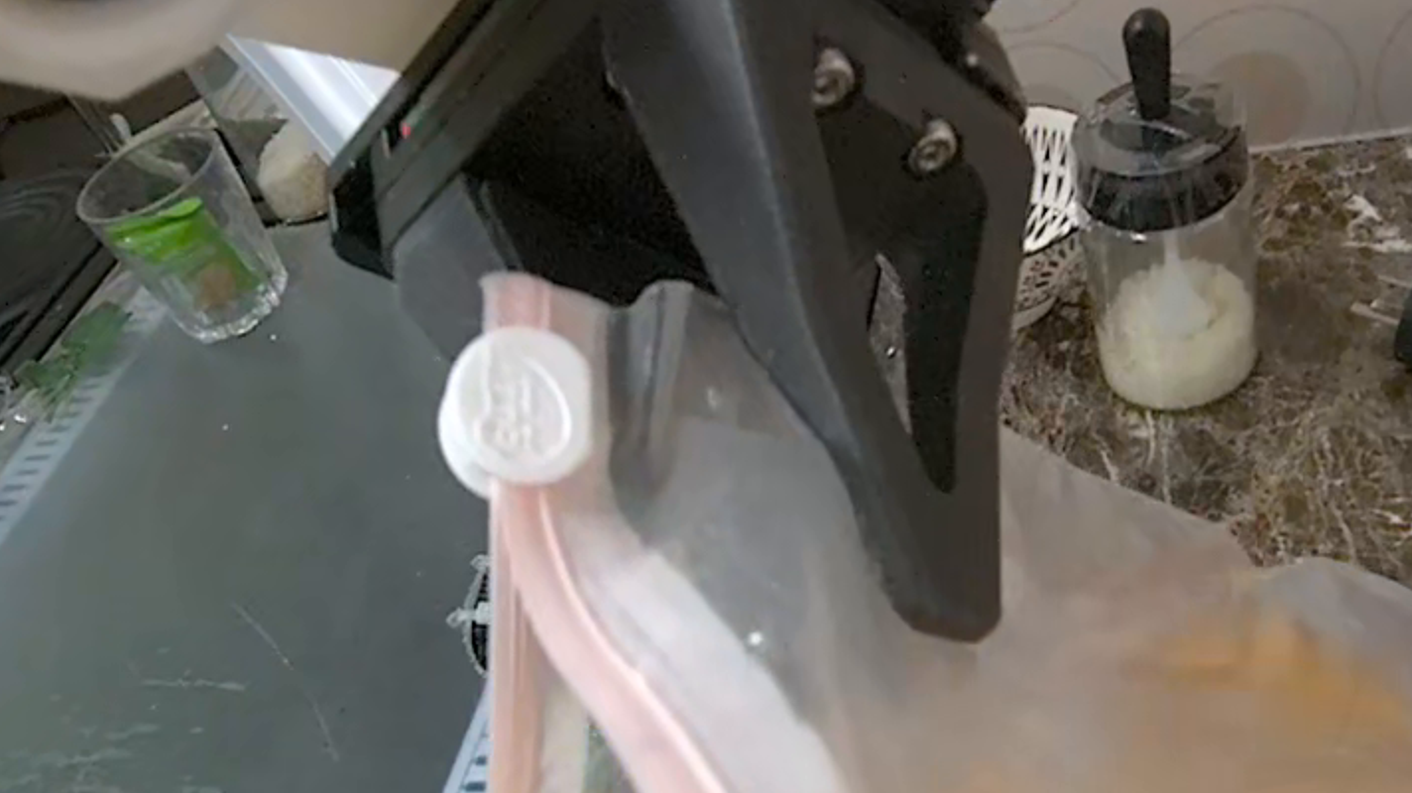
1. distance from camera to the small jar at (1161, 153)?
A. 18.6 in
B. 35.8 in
A. 18.6 in
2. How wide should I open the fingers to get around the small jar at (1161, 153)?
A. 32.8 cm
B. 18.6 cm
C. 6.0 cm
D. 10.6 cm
C. 6.0 cm
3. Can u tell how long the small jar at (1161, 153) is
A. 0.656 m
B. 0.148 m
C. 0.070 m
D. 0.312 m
B. 0.148 m
